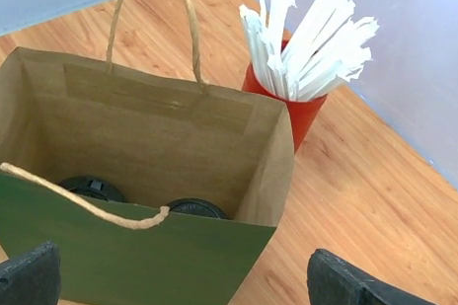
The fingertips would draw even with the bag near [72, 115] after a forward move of 0.21 meters.
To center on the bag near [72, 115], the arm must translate left.
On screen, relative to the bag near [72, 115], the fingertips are lower.
